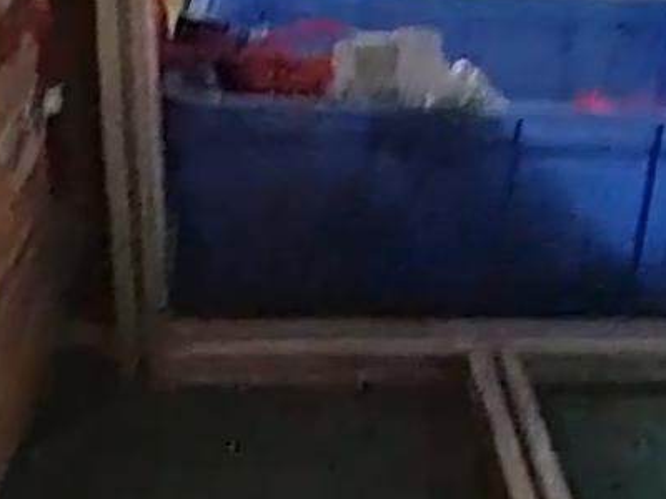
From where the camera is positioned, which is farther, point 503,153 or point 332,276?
point 332,276

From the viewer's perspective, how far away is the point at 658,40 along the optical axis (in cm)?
147.0

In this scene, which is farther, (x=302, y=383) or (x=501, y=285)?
(x=501, y=285)

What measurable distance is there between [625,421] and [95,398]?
419 millimetres

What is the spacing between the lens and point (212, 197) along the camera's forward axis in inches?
46.46

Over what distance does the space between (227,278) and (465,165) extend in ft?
1.006

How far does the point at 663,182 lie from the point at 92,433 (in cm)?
57.3

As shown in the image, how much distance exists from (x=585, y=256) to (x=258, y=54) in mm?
383

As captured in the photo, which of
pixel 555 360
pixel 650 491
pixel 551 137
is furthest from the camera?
pixel 551 137

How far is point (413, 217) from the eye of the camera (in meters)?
1.161

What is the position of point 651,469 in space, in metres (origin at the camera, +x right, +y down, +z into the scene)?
(0.245, 0.169, 0.890)

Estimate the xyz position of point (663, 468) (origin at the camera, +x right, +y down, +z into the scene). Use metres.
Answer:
(0.254, 0.168, 0.891)

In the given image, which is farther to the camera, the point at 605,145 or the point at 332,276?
the point at 332,276

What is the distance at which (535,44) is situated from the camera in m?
1.469

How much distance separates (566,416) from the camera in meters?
0.929

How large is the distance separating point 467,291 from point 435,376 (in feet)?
1.047

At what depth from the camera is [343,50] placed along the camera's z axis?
1028mm

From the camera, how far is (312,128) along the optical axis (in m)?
1.078

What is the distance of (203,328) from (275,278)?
0.301m

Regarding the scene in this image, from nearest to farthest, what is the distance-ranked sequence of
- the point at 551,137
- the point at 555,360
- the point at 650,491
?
the point at 650,491, the point at 555,360, the point at 551,137

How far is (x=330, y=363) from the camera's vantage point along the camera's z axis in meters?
0.943

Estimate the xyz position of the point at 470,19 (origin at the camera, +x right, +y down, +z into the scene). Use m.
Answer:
(0.170, -0.285, 1.444)

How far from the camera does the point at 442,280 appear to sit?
1.220 meters
